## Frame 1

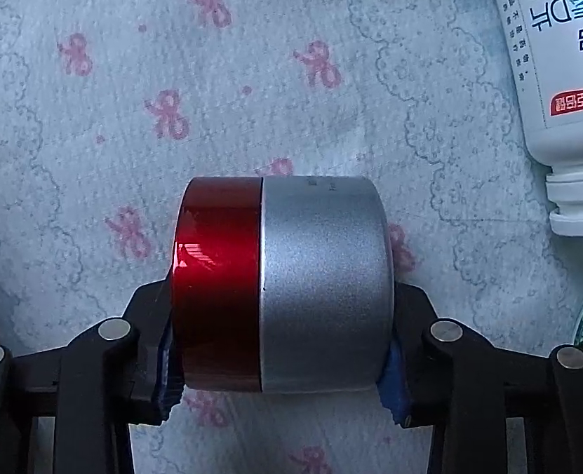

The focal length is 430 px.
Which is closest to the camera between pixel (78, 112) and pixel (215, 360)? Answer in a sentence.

The nearer one is pixel (215, 360).

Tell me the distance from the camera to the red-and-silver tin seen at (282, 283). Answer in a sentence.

It's about 7.7 centimeters away.

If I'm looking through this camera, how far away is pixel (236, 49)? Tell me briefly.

Roughly 12.0 centimeters from the viewpoint.

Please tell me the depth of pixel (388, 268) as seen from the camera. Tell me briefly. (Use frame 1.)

Roughly 8.1 centimeters.

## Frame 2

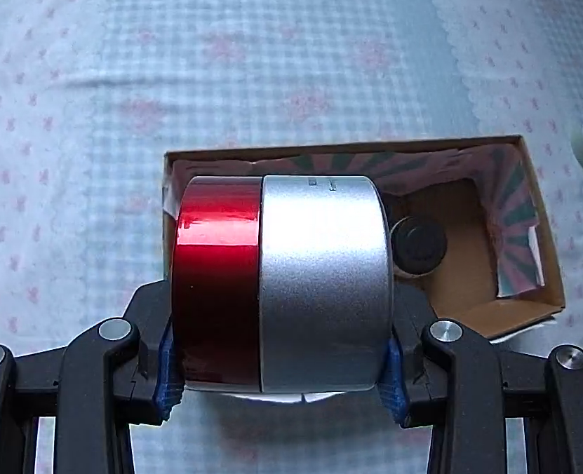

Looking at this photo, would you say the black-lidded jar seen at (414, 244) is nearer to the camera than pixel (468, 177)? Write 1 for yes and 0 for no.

1

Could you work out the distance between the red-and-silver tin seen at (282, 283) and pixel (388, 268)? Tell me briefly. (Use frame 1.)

2.0 centimeters or so.

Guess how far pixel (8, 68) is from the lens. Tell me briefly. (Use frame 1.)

Close to 11.6 centimeters.

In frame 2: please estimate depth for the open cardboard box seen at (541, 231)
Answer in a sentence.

The camera is 34.0 centimeters from the open cardboard box seen at (541, 231).

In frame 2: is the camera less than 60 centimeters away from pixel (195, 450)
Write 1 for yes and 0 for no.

1

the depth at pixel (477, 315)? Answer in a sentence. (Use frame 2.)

The camera is 37.0 centimeters from pixel (477, 315).

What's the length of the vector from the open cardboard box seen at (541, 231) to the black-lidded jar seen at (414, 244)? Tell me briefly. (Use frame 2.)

Around 11.8 centimeters.

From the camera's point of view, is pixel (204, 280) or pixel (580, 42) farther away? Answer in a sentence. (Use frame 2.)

Pixel (580, 42) is further away.

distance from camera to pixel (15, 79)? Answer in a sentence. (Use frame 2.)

It's 39.9 centimeters away.

